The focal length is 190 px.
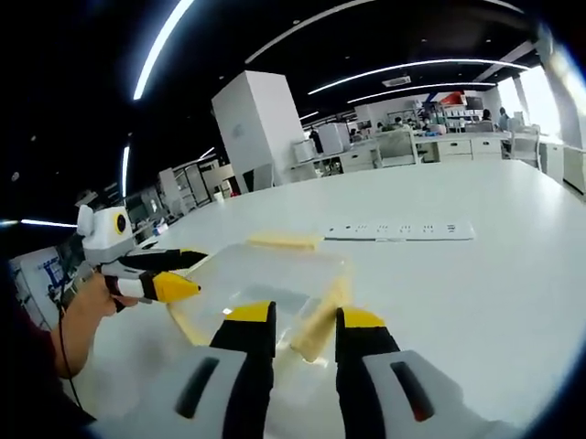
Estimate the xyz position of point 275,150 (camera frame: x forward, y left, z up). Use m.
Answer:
(2.802, 0.451, 1.129)

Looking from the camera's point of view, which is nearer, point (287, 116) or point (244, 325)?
point (244, 325)

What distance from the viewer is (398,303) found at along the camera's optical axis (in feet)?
0.586

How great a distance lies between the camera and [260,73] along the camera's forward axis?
8.266 ft

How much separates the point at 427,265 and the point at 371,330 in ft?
0.587

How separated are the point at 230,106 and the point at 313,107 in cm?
365.2

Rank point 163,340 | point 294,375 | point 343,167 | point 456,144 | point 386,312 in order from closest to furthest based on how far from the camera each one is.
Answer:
1. point 294,375
2. point 386,312
3. point 163,340
4. point 456,144
5. point 343,167

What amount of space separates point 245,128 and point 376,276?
3.166m

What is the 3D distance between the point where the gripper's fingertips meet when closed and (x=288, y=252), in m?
0.074

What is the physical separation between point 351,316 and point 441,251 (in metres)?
0.209

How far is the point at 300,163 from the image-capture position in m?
2.669

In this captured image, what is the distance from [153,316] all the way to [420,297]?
1.488ft

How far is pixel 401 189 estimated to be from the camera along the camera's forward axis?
48.3 cm

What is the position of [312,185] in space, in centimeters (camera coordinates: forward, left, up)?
(89.5, -3.9, 18.1)

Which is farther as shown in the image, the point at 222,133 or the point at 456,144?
the point at 222,133

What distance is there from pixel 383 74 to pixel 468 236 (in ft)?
21.116

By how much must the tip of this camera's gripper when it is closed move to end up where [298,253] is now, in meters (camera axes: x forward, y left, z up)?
(0.056, 0.017, 0.026)

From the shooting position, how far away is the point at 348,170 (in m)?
2.268

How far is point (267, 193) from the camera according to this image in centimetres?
108.5

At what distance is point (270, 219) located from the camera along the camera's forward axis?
23.32 inches

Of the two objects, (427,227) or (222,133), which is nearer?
(427,227)

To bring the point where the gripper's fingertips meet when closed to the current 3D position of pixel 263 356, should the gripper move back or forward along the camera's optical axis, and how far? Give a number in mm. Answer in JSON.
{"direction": "back", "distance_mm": 62}

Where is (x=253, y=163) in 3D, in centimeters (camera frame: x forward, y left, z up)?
(298.4, 84.1, 99.3)

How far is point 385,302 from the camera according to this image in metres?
0.187

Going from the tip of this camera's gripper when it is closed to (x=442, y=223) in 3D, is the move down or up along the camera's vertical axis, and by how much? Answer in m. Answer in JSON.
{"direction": "up", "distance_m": 0.055}

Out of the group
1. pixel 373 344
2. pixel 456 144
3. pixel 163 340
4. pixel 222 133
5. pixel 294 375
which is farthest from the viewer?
pixel 222 133

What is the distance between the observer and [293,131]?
10.301 ft
